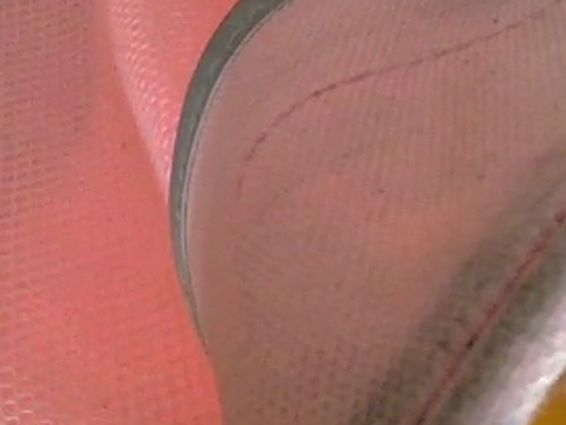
Along the viewing direction, how far away is the spot at pixel (508,127) in millimetres? No need to be exact. Format: JSON
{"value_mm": 70}
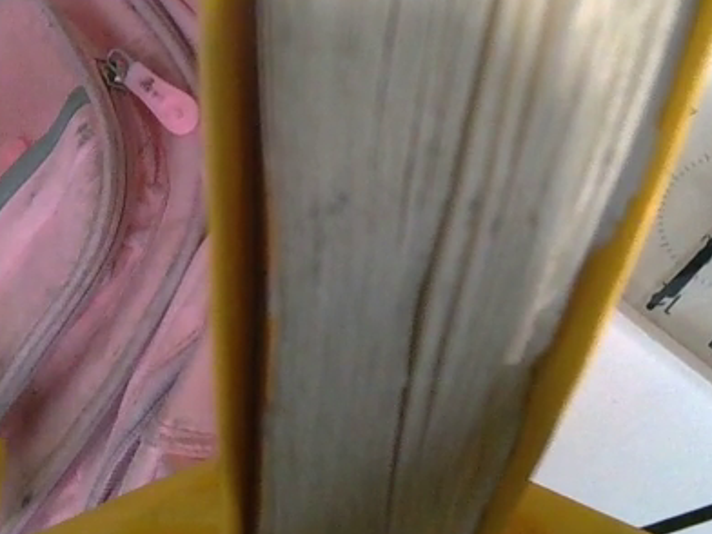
Along the viewing direction, how far away is the yellow-covered book at pixel (453,42) in millimetres? No need to be exact. Format: JSON
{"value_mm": 45}
